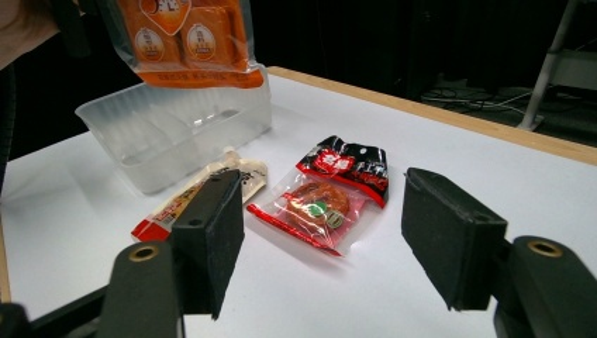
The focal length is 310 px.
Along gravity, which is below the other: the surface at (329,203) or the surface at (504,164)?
It's the surface at (504,164).
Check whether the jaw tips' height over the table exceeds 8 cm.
yes
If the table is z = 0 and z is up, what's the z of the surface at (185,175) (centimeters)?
It's 0.0 cm up.
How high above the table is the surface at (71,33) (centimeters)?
Its height is 17.8 cm.
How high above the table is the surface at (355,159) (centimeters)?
Its height is 1.8 cm.
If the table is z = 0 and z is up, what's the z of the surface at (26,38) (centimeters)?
Its height is 18.2 cm.
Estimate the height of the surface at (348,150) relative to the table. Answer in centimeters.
It's 2.0 cm up.
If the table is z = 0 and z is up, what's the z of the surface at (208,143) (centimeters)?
Its height is 3.2 cm.
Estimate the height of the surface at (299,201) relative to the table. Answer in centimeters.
Its height is 2.3 cm.
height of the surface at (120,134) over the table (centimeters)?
It's 3.9 cm up.
